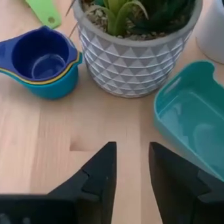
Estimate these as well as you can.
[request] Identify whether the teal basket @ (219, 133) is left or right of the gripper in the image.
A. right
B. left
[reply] A
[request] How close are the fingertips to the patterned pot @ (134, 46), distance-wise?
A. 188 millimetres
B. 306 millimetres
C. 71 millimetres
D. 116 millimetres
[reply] D
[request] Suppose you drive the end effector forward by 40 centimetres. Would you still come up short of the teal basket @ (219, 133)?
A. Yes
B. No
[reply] B
